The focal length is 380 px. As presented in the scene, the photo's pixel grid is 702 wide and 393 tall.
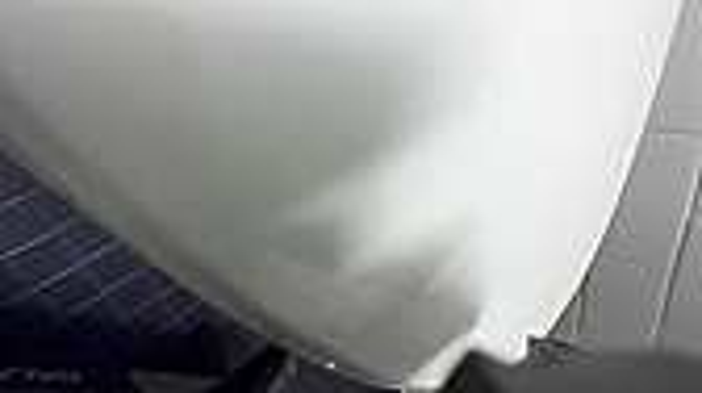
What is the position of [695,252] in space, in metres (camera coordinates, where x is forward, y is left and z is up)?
(0.373, -0.352, -0.046)

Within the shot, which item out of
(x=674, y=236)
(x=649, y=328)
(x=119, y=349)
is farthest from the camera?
(x=119, y=349)

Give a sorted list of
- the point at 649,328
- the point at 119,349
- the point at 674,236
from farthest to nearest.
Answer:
the point at 119,349
the point at 649,328
the point at 674,236

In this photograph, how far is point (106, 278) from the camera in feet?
1.672

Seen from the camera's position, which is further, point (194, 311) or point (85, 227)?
point (194, 311)

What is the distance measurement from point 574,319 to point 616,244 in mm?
159

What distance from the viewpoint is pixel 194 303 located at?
60.9 centimetres

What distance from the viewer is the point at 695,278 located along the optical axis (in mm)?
384

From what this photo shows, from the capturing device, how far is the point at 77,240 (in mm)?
477

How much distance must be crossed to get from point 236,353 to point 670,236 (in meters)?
0.557

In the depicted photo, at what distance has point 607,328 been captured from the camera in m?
0.502

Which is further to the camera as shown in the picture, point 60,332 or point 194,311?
point 194,311

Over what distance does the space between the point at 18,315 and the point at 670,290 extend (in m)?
0.757

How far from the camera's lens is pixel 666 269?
15.84 inches

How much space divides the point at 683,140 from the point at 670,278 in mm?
157

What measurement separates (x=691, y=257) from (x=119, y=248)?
678mm

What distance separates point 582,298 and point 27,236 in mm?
709

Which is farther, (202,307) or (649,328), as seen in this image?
(202,307)

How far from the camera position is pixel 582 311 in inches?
20.31

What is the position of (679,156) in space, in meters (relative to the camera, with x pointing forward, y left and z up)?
(0.346, -0.310, 0.047)

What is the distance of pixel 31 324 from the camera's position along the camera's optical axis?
46.2cm

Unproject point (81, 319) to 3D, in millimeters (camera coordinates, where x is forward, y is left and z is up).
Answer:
(500, 354, -151)

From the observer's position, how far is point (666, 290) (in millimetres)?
409
